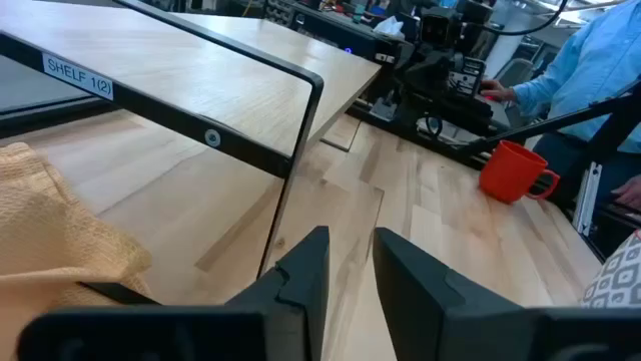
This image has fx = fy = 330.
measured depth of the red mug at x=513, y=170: 24.7 inches
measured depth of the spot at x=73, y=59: 5.8 inches
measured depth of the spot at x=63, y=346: 1.4 inches
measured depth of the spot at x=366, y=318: 11.1 inches
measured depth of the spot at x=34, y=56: 5.8 inches
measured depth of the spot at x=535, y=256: 19.5 inches
